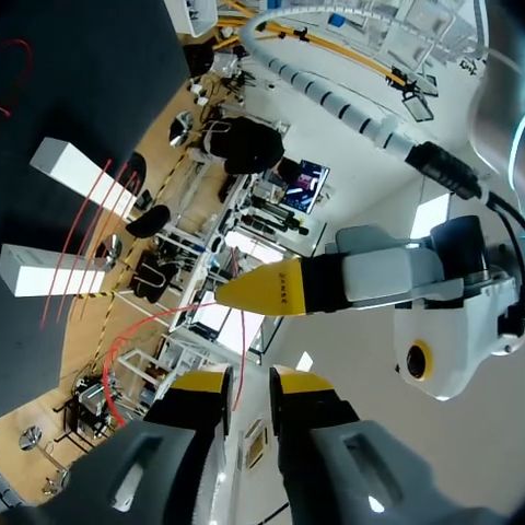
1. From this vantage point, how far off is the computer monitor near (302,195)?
2.402 m
